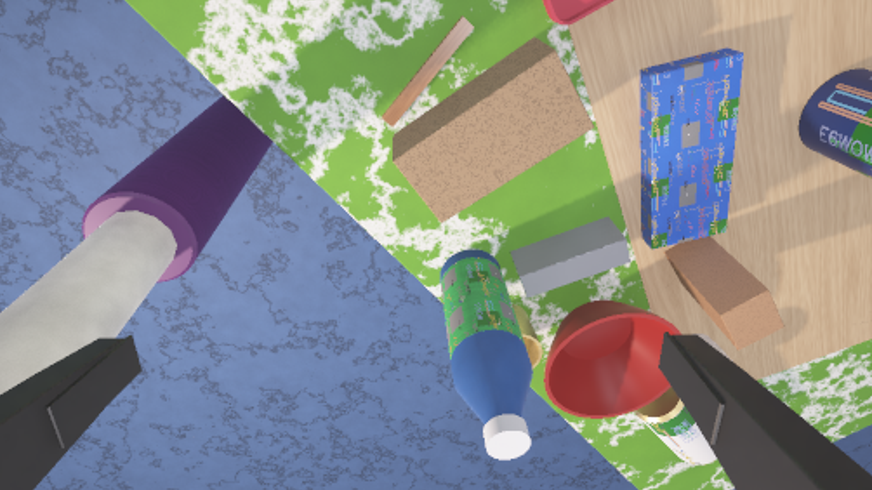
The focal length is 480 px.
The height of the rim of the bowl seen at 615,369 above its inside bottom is 5.6 centimeters.
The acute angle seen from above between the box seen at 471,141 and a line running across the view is 34 degrees.
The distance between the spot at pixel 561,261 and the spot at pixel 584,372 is 18.3 centimeters.
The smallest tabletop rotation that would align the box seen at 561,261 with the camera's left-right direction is 21 degrees.
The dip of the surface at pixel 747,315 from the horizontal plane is 0 degrees.
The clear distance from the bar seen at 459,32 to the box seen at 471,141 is 0.7 centimeters.
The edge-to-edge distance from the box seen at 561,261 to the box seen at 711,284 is 6.0 centimeters.
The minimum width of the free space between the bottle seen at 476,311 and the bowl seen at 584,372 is 6.1 centimeters.
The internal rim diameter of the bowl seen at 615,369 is 13.8 centimeters.
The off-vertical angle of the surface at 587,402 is 23 degrees.
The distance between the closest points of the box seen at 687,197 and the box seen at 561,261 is 2.8 centimeters.
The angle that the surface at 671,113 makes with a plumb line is 90 degrees.
